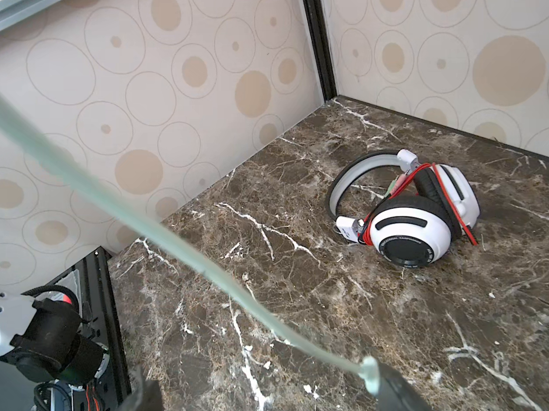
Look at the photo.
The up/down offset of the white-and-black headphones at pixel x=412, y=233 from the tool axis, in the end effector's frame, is 3 in down.
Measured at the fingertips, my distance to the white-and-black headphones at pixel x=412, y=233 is 12 in.
